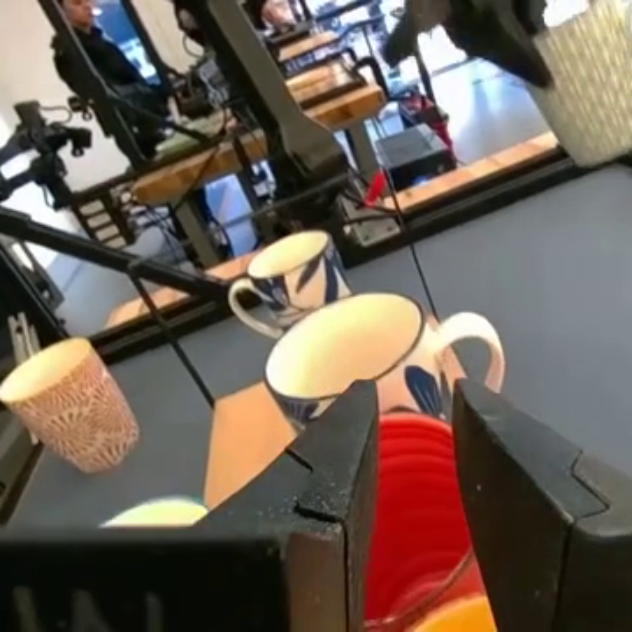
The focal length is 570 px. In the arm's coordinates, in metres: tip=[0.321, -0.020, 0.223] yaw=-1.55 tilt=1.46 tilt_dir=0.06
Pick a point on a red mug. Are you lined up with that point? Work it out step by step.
Red mug: pixel (418, 483)
Spot straight below the gripper: below the picture
Offset right in the picture ≈ -0.027 m
Offset up in the picture ≈ 0.085 m
Picture right, in the arm's axes = (cos(yaw), sin(yaw)) = (cos(-1.55), sin(-1.55)) = (0.021, -1.000)
Picture up, in the arm's axes = (-sin(yaw), cos(yaw)) = (1.000, 0.021)
Move = offset right · picture right + offset up · picture up = -0.027 · (0.021, -1.000) + 0.085 · (1.000, 0.021) = (0.084, 0.029) m
New position = tip + move = (0.321, -0.020) + (0.084, 0.029) = (0.405, 0.009) m
Length of the move = √(0.084² + 0.029²) = 0.089 m
Lined up (within 0.02 m)? 0.089 ≥ 0.02, so no
